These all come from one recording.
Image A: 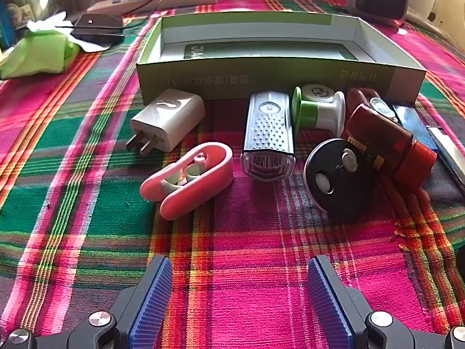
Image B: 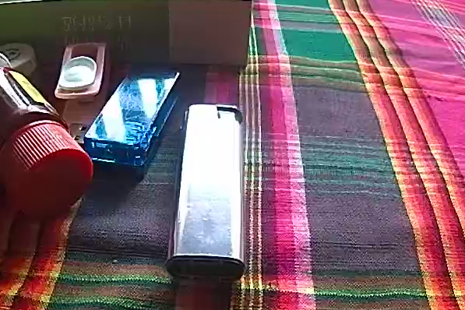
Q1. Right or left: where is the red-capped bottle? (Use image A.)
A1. right

